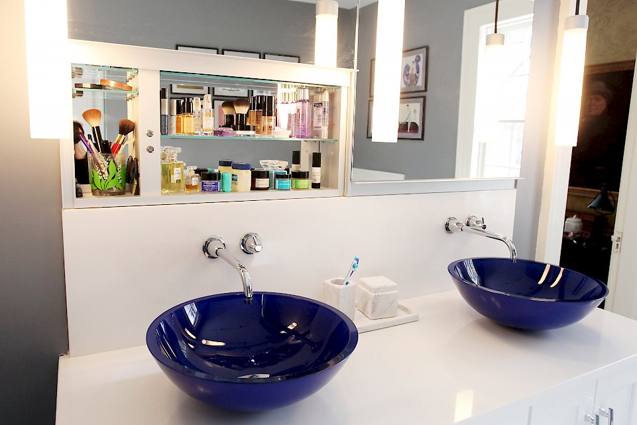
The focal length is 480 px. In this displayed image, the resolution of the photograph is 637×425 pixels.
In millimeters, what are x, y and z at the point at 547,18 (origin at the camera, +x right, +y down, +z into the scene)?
(906, -767, 1905)

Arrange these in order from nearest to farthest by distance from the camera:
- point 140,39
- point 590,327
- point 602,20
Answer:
point 140,39 → point 590,327 → point 602,20

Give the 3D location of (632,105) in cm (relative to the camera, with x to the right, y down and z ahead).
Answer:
(154, -53, 237)

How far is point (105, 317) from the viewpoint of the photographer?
1248mm

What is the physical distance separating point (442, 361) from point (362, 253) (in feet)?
1.55

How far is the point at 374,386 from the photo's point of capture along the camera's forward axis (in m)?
1.12

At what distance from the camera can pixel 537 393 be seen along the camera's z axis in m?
1.11

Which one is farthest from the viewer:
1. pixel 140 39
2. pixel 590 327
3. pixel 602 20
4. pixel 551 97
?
pixel 602 20

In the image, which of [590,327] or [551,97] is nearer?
[590,327]

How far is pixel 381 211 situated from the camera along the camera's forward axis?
1.63 m

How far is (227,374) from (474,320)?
0.82m

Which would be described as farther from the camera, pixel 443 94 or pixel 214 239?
pixel 443 94

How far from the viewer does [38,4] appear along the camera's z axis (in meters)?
0.98

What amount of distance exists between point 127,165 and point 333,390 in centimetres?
76

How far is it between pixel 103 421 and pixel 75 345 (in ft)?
1.09

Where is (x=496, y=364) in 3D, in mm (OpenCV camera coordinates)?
(460, 391, 1243)

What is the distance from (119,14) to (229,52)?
11.1 inches

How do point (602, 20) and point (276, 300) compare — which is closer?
point (276, 300)

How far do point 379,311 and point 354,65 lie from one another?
2.51 feet

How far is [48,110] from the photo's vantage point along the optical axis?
3.34 ft

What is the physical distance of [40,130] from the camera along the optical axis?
1.01 m

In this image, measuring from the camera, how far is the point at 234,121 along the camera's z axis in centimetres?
136

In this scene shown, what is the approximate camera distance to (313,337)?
3.86ft
